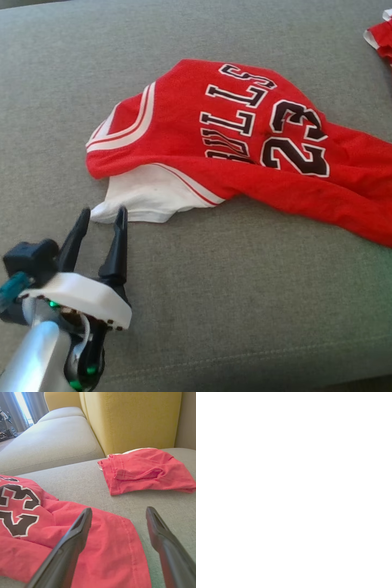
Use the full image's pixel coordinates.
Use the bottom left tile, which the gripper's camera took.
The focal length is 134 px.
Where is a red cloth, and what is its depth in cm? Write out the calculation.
Position in the image: (146, 470)
Edge pixels: (103, 472), (187, 470)
Apparent size = sqrt((187 - 103)^2 + (472 - 470)^2) = 84 px
True size ≈ 16.0 cm
Depth = focal length * true size / apparent size = 134 * 16.0 / 84 = 25.5 cm
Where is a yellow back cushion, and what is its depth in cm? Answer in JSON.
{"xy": [133, 419], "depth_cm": 48.9}
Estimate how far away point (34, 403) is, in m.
2.838
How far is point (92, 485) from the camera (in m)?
0.286
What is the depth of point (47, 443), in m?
0.664
